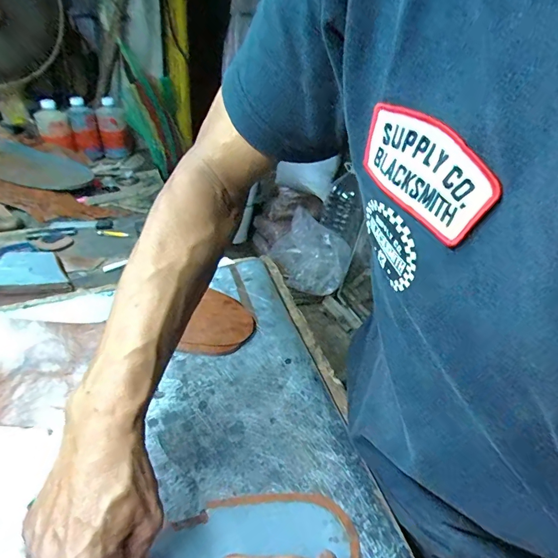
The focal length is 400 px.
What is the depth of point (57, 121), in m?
0.97
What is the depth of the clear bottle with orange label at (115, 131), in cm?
108.7
